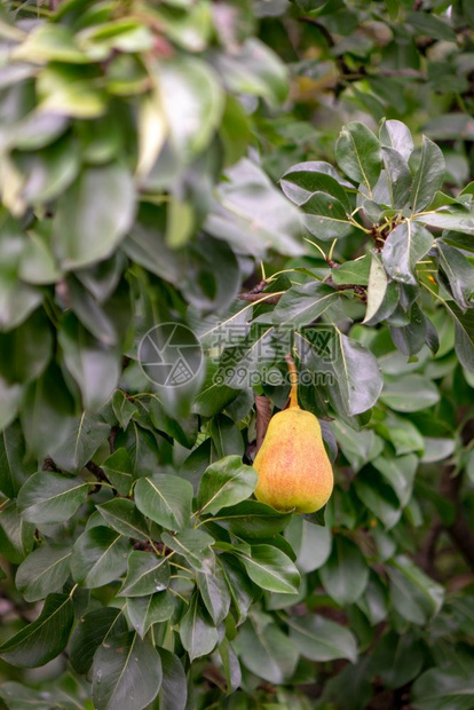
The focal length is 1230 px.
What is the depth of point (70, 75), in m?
0.589
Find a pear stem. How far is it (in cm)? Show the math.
Position in the image: (292, 380)
Edge pixels: (289, 354), (294, 405)
Apparent size = √((294 − 289)² + (405 − 354)²) = 51 px
Physical size ≈ 3.7 cm
Distance = focal length × physical size ÷ apparent size = 1230 × 3.7 ÷ 51 = 89.2 cm
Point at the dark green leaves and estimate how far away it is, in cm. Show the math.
Position in the image: (94, 215)
Edge pixels: (65, 267), (120, 165)
Apparent size = √((120 − 65)² + (267 − 165)²) = 116 px
Physical size ≈ 5.5 cm
Distance = focal length × physical size ÷ apparent size = 1230 × 5.5 ÷ 116 = 58.3 cm
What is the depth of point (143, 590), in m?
0.791
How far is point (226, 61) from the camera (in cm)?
60.3
